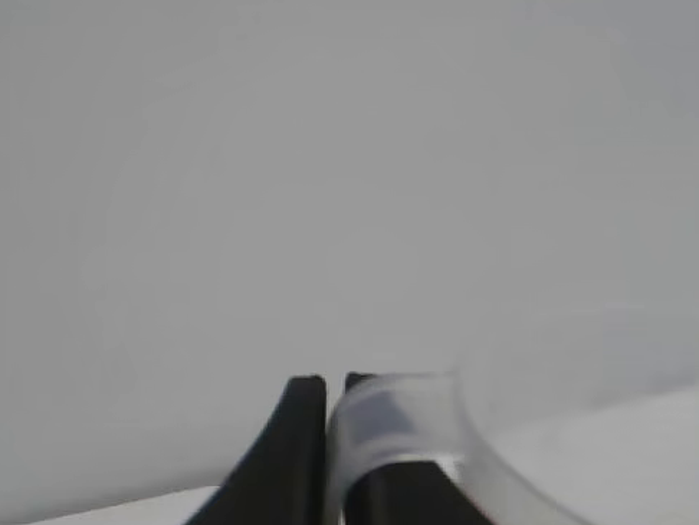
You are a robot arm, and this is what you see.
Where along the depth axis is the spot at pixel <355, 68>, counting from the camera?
0.357 meters
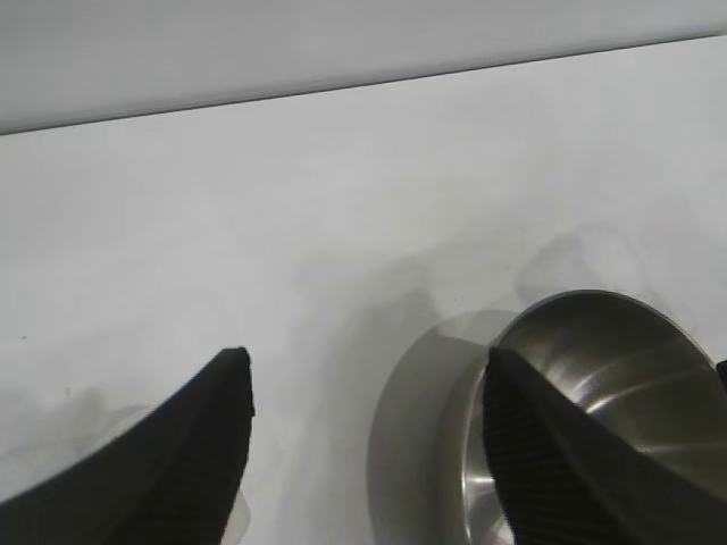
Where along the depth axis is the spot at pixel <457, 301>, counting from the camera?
0.426 meters
